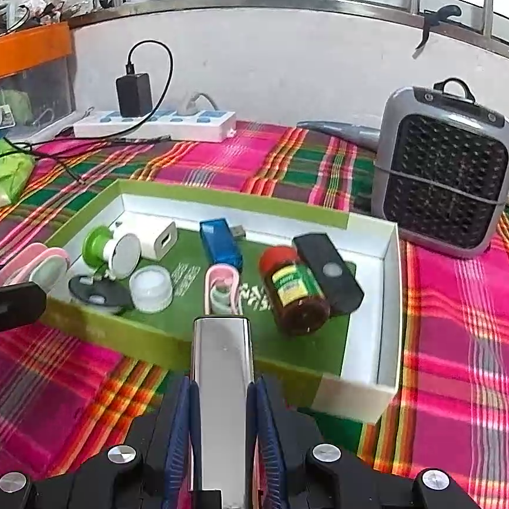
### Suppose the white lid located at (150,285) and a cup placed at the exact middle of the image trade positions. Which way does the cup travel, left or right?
left

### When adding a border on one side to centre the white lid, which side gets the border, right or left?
left

